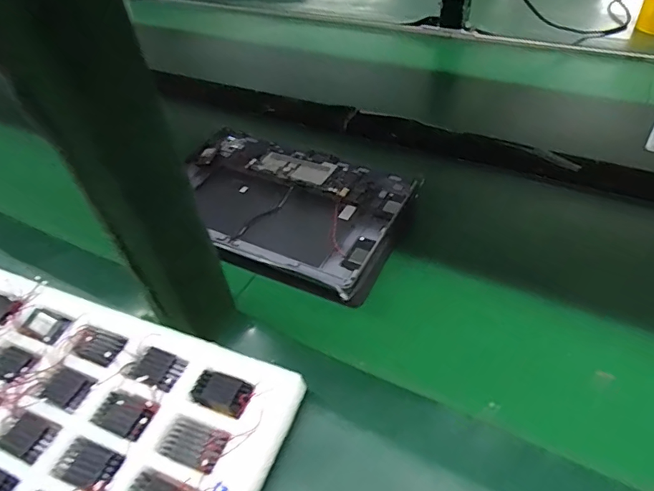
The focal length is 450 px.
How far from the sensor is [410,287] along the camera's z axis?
451 millimetres

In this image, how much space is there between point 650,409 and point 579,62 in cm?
54.1

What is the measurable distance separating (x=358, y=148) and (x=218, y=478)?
449 millimetres

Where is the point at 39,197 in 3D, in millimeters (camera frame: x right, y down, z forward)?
(-871, -146, 1393)

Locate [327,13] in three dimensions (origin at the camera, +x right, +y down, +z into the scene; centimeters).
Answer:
(0.2, -46.7, 90.5)

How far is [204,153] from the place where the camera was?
53.5 centimetres

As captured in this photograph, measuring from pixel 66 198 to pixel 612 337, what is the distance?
1565 mm

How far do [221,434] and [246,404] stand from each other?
0.023m

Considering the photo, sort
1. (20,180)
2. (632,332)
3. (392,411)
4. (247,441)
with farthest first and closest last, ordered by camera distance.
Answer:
(20,180) → (632,332) → (392,411) → (247,441)

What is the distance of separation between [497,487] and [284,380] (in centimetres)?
14.5

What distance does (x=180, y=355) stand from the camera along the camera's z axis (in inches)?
13.19

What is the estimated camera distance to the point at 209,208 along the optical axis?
455 mm

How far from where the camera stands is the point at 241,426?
0.950ft

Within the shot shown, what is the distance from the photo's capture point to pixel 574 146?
77.4cm

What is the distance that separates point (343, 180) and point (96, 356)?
0.914 feet

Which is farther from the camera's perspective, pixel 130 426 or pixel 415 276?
pixel 415 276

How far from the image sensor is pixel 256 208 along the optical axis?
0.458 metres

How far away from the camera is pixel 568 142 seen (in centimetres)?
77.3

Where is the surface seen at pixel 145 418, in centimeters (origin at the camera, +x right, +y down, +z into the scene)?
(-11.9, 11.3, 30.2)

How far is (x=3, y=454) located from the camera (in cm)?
30.2

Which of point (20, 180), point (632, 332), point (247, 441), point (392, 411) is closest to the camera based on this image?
point (247, 441)

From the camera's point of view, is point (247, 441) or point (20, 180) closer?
point (247, 441)
